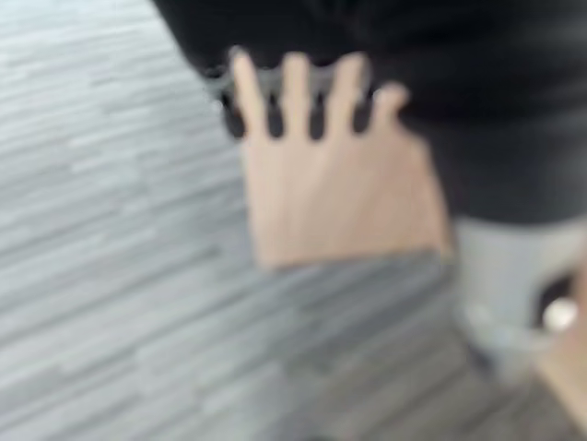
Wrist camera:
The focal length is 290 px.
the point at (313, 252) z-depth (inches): 24
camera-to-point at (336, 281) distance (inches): 23
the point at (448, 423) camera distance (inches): 17
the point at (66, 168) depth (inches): 32
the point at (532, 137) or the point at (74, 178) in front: point at (532, 137)
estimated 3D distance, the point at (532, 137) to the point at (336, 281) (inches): 21
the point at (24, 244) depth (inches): 26
